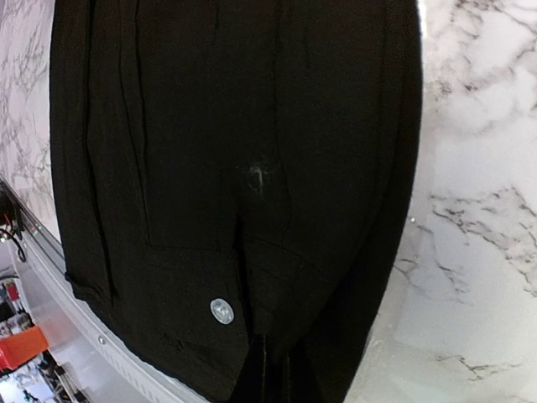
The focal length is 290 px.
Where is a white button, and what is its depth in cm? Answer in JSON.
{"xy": [222, 311], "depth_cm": 11.8}
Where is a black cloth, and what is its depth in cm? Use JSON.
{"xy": [233, 138], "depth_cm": 9.9}
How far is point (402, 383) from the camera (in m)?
0.089
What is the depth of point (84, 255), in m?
0.191
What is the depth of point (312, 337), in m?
0.102
